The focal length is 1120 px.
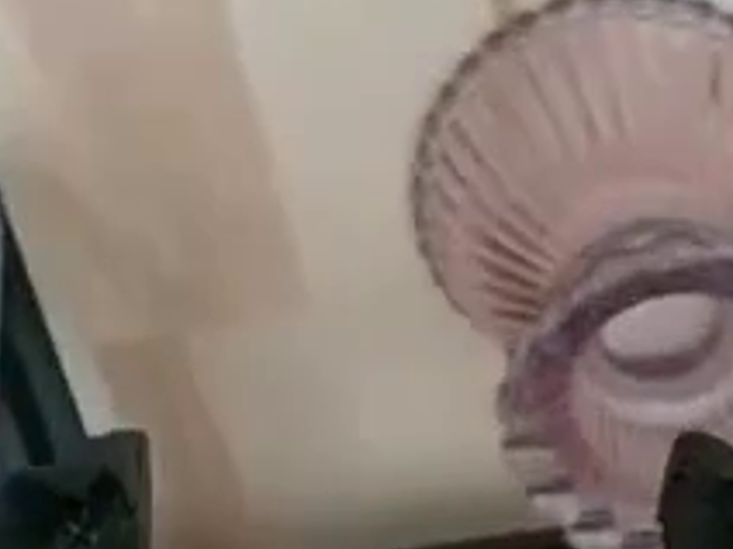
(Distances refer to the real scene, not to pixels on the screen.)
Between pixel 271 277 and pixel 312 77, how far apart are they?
0.156ft

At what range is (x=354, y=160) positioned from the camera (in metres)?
0.239

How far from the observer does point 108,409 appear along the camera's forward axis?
27.1 centimetres

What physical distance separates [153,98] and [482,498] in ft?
0.388

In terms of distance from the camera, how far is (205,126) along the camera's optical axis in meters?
0.240

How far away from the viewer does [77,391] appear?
0.882ft

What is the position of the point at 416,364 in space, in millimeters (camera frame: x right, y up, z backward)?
(11, -20, -256)

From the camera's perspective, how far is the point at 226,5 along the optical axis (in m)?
0.227

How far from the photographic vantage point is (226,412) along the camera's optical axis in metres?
0.267

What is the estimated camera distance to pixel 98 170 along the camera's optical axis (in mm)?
246

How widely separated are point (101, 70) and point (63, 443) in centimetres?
9.4

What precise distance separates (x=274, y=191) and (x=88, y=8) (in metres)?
0.055

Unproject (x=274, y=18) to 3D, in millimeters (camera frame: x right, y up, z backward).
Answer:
(-19, 52, -227)

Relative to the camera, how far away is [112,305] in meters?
0.261

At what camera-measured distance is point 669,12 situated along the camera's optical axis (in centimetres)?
21.2

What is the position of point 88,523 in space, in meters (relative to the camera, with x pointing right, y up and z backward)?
(-0.021, -0.019, -0.085)
